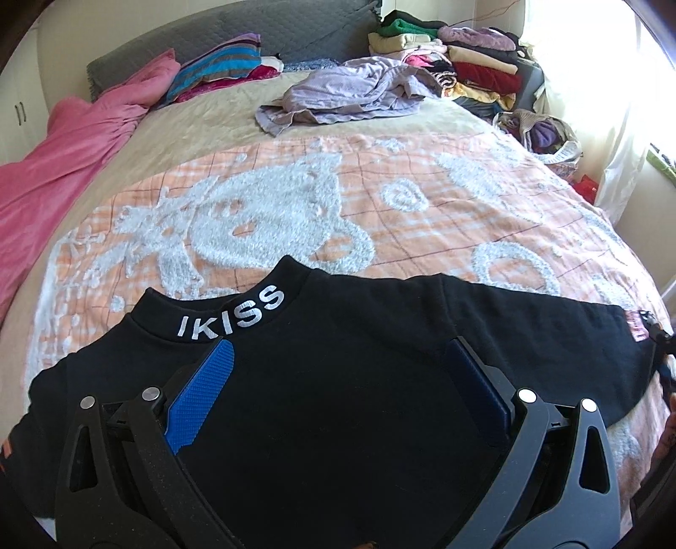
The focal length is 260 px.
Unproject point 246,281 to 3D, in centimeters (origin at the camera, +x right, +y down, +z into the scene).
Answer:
(-8.0, 1.0, 22.2)

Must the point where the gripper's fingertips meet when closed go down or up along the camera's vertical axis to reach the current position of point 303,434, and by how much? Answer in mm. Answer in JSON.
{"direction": "down", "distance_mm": 65}

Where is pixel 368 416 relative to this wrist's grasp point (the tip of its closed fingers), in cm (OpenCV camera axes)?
(1.9, 5.5, 0.9)

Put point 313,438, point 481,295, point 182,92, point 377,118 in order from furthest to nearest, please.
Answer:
point 182,92
point 377,118
point 481,295
point 313,438

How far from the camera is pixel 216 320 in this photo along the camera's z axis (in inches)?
7.04

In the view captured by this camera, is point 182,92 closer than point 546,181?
No

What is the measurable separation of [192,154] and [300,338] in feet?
1.562

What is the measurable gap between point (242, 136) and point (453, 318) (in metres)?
0.527

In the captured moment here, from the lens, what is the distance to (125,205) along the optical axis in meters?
0.294

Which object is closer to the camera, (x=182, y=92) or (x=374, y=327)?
(x=374, y=327)

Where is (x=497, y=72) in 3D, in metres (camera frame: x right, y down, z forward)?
(0.950, -1.165, 0.978)

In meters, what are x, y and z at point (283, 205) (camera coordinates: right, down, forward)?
(-0.061, -0.073, 0.289)

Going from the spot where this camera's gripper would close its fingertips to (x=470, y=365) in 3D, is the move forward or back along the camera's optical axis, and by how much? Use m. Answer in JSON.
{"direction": "back", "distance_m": 0.046}

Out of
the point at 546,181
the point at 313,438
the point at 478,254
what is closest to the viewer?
the point at 313,438

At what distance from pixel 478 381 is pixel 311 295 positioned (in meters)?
0.138

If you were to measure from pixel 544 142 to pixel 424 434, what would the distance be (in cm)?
145.2

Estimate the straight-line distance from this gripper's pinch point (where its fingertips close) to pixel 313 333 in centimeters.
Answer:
4.9

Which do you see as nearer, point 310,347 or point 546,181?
point 310,347

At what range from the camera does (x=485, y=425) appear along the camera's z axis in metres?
0.066

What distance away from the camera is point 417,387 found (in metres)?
0.149

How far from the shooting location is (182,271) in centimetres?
22.7

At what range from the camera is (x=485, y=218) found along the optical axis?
0.273 meters

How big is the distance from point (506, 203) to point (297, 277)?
296mm

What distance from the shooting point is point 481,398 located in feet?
0.239

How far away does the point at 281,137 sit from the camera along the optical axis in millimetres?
435

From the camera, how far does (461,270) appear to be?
0.226m

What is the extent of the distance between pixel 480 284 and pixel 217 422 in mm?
233
